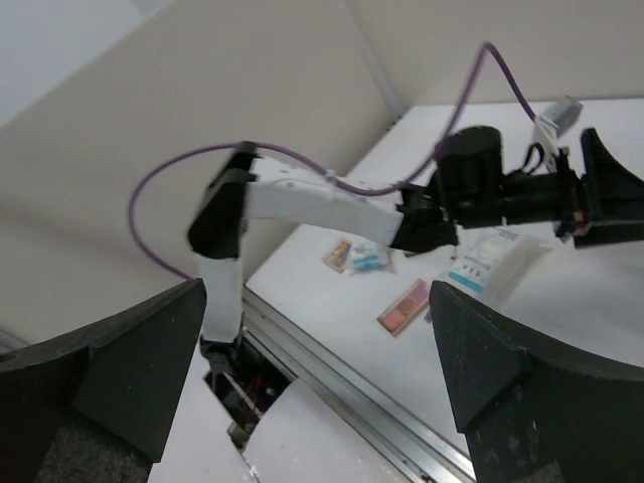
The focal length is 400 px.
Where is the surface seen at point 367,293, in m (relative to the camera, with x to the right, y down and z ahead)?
(0.068, 0.101, 0.730)

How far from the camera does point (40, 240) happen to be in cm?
73.3

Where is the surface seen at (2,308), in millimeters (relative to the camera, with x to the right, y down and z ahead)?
(-605, 129, 719)

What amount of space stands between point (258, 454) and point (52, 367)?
627 millimetres

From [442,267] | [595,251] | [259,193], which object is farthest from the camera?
[442,267]

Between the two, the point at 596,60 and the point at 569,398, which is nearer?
the point at 569,398

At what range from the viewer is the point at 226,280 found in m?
0.53

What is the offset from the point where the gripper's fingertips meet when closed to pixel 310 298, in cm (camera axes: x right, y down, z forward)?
(-3.6, 10.3, 65.8)

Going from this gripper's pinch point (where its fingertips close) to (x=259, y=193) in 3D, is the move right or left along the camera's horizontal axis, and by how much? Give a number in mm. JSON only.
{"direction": "left", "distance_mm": 72}

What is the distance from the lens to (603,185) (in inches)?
15.20

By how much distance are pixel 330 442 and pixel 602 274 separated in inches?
17.41

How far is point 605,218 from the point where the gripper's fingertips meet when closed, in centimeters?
35.3

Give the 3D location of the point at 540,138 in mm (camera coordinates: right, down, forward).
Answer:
(244, -116, 455)

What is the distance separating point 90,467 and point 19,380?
0.105 feet

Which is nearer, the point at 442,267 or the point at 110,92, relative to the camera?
the point at 442,267

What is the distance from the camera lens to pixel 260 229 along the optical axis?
3.285ft

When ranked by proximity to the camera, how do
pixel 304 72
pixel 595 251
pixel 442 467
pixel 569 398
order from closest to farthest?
pixel 569 398
pixel 442 467
pixel 595 251
pixel 304 72

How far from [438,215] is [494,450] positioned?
37.1 cm

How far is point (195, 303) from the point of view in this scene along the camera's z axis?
0.460ft

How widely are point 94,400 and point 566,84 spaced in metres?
0.96

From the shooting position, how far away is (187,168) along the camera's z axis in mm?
868

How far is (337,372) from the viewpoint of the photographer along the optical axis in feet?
2.13

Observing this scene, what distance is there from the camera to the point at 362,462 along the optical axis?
1.700 feet

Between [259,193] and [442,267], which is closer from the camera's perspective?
[259,193]

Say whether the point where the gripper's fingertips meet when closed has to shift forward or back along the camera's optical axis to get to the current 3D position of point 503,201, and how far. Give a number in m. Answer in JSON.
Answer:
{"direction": "forward", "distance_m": 0.283}

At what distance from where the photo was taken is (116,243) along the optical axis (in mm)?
814

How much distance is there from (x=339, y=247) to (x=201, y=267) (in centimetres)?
39.5
